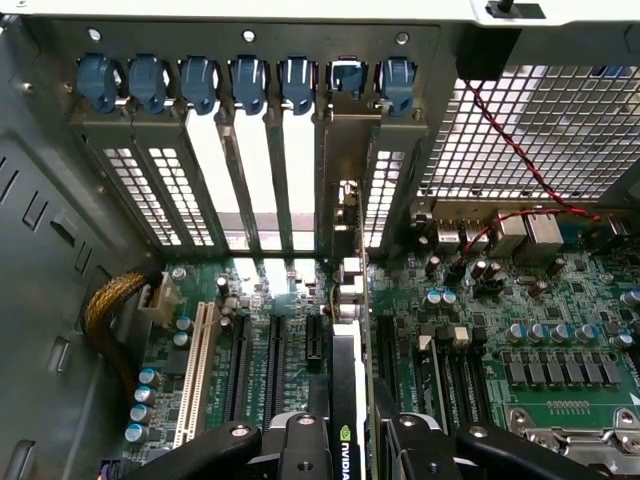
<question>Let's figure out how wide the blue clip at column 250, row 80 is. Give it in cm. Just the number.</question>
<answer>1.3</answer>
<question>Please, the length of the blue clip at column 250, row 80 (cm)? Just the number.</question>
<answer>2.2</answer>
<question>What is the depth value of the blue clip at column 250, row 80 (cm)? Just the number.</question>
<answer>15.5</answer>
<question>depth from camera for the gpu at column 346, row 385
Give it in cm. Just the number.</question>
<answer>14.0</answer>
